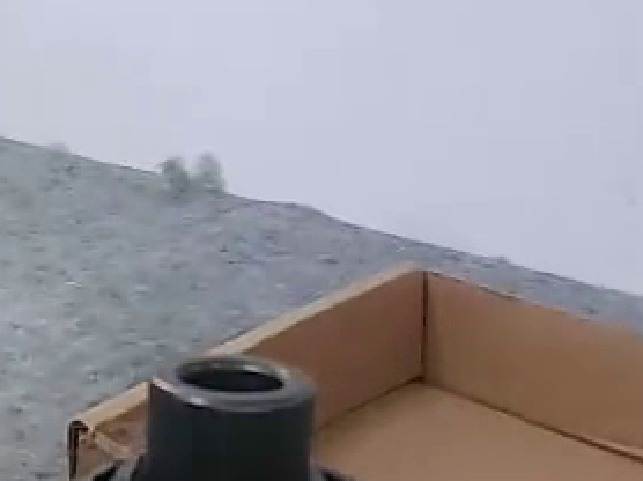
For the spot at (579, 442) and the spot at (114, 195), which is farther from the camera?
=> The spot at (114, 195)
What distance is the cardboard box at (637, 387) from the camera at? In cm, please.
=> 30.9 centimeters
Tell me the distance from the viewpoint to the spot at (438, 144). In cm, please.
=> 47.3 centimeters
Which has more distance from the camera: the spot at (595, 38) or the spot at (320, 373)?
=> The spot at (595, 38)
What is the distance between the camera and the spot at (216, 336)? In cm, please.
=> 38.4 centimeters
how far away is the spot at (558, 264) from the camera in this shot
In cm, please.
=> 46.0 centimeters
